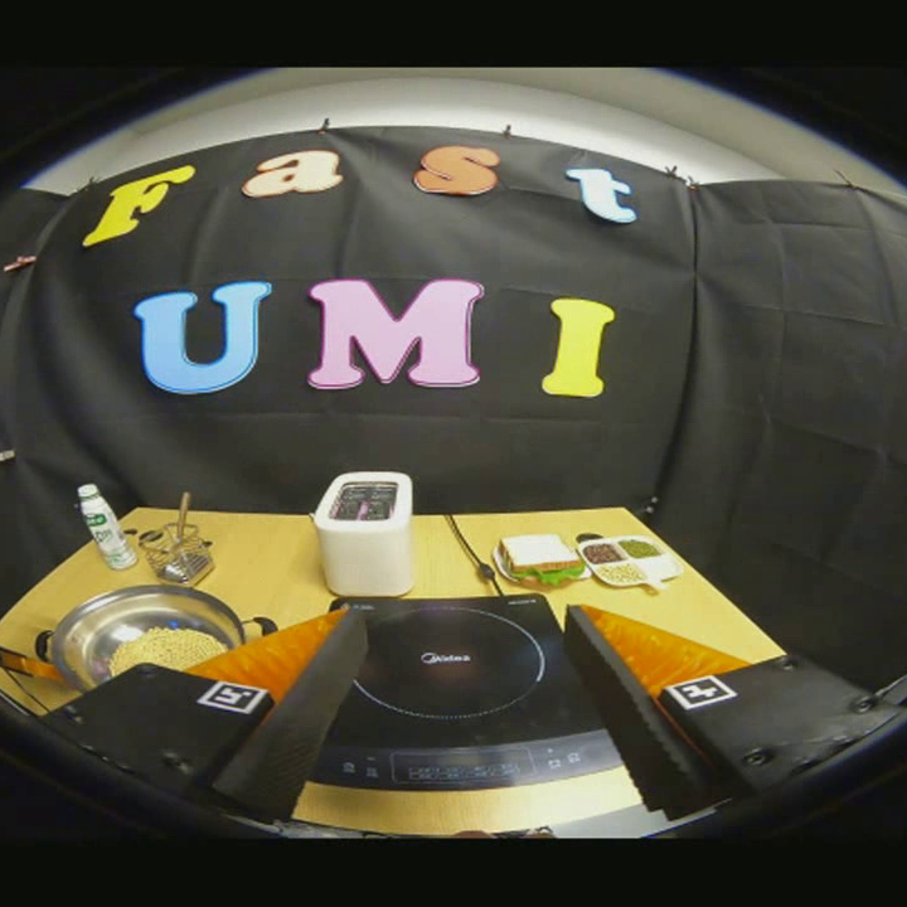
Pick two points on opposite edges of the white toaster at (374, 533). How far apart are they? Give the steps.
Real size: about 12.0 cm
Edge pixels: (318, 535), (414, 533)
Size in the image = sqrt((414 - 318)^2 + (535 - 533)^2) = 96 px
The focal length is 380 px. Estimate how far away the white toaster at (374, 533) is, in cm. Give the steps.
Distance = focal length * real size / size in the image = 380 * 12.0 / 96 = 47.5 cm
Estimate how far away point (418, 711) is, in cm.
28.2
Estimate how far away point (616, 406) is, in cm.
82.7
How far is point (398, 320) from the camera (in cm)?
65.4
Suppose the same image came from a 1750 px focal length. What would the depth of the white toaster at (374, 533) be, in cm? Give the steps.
Distance = focal length * real size / size in the image = 1750 * 12.0 / 96 = 218.8 cm
